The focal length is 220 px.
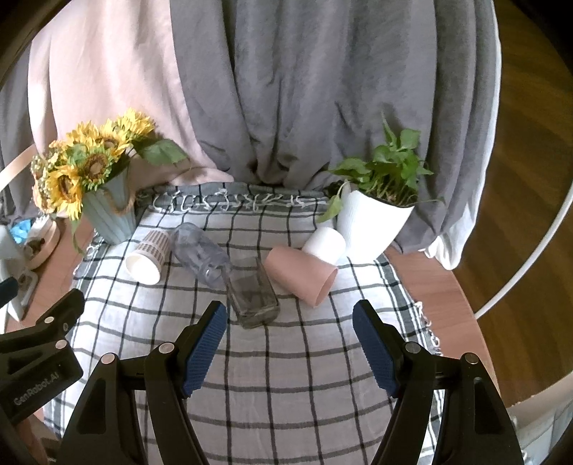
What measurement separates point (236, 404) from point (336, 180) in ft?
1.674

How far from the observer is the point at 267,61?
0.979 feet

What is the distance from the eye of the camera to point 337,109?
1.382 feet

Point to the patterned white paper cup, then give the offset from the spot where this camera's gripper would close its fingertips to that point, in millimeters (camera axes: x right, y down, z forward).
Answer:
(149, 258), offset (-227, -17, 174)

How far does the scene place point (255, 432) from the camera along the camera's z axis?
20.1 centimetres

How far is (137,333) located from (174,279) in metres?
0.120

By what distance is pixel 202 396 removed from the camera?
0.225 metres

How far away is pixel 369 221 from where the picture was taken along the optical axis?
35.5 centimetres

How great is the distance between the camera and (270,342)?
0.981ft

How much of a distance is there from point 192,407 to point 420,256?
55.7 centimetres

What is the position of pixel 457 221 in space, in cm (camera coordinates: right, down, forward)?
(39.9, -5.7, 41.1)

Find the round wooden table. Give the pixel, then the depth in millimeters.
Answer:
(430, 286), 412 millimeters

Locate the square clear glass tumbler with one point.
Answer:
(253, 295)

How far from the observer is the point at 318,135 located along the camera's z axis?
384 millimetres

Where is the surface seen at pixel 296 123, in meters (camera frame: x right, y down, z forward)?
(0.013, -0.223, 0.361)

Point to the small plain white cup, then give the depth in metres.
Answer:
(324,245), 0.376 metres

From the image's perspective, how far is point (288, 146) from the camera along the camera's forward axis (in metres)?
0.410

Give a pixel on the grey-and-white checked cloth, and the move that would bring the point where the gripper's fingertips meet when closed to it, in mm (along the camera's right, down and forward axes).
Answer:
(287, 358), offset (-5, 123, 155)

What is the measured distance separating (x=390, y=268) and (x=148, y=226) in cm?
54.1

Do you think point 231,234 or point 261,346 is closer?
point 261,346

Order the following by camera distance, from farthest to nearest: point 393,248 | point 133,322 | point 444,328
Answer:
point 393,248 → point 444,328 → point 133,322

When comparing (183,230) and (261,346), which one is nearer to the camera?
(261,346)

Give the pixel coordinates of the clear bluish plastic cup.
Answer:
(201, 256)
